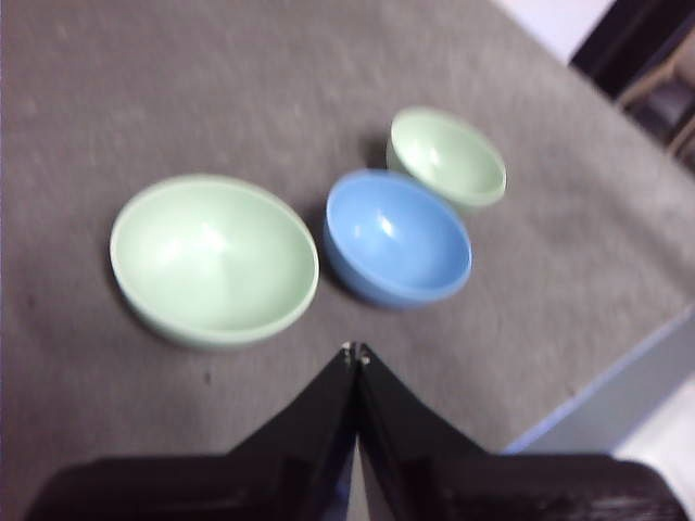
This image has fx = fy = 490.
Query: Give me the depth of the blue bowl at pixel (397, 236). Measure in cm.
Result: 47.7 centimeters.
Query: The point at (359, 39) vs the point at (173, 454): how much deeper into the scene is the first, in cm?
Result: 41.1 centimeters.
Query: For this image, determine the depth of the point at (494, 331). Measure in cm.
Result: 46.7 centimeters.
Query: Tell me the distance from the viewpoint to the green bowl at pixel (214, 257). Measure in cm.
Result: 38.5 centimeters.
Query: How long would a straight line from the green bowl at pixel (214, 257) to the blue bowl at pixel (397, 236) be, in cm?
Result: 17.8 centimeters.
